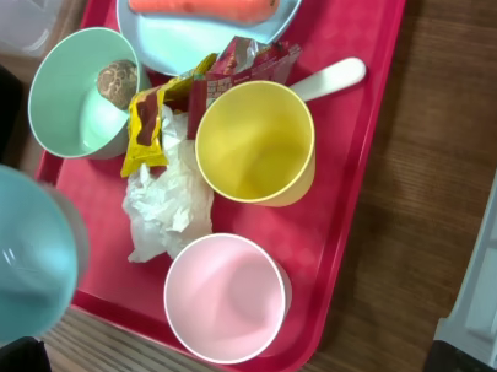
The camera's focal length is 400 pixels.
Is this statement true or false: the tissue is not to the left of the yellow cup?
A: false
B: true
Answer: A
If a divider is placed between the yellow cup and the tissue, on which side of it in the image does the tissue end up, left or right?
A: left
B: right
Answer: A
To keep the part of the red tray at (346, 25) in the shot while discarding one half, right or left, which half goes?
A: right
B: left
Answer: B
